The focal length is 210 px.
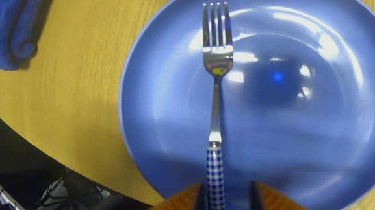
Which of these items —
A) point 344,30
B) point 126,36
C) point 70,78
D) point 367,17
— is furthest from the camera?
point 70,78

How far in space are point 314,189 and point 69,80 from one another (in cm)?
26.0

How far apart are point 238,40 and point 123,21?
0.108 metres

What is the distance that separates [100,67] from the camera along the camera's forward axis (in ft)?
0.620

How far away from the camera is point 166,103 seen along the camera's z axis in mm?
161

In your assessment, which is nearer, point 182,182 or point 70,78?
point 182,182

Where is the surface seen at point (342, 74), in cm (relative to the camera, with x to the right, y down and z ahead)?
(10.7, -2.5, 11.9)

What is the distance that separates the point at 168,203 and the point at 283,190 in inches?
3.71

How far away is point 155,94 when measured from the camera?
0.522 feet

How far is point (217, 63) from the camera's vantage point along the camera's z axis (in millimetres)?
145

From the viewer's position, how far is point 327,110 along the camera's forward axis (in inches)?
5.02

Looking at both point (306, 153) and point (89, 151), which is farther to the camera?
point (89, 151)

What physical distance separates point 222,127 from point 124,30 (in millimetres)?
129

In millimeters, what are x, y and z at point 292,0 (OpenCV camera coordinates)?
(68, -84, 117)

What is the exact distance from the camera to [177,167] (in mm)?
161

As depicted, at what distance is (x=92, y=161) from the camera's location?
0.214m

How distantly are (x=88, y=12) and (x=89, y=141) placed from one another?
0.506 ft

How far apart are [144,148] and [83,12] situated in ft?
0.573

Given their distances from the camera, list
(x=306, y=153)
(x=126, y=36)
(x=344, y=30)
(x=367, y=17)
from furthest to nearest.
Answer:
(x=126, y=36), (x=306, y=153), (x=344, y=30), (x=367, y=17)

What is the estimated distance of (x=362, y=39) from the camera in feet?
0.338

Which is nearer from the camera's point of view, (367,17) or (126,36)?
(367,17)

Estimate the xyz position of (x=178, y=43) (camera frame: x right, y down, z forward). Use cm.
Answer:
(-0.8, -5.1, 14.9)

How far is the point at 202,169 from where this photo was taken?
16.0cm
